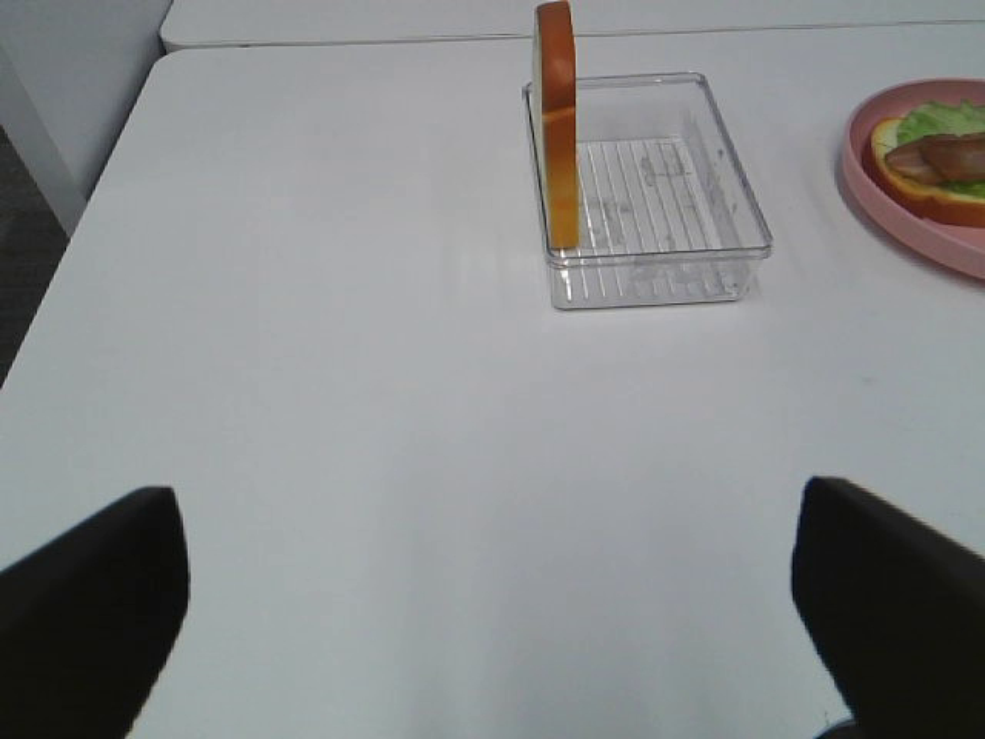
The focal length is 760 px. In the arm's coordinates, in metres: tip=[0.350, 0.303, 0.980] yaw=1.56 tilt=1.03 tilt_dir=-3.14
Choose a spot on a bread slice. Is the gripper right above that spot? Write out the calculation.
Bread slice: pixel (551, 107)
Where the gripper would land: below the picture
Gap right in the picture ≈ 0.037 m
Gap up in the picture ≈ 0.326 m
Picture right, in the arm's axes = (cos(yaw), sin(yaw)) = (cos(1.56), sin(1.56)) = (0.011, 1.000)
Picture up, in the arm's axes = (-sin(yaw), cos(yaw)) = (-1.000, 0.011)
Move = gap right × picture right + gap up × picture up = 0.037 × (0.011, 1.000) + 0.326 × (-1.000, 0.011) = (-0.326, 0.041) m
Goal = tip + move = (0.350, 0.303) + (-0.326, 0.041) = (0.024, 0.344) m
Distance to move = √((-0.326)² + 0.041²) = 0.329 m
Lined up (within 0.02 m)? 0.329 ≥ 0.02, so no
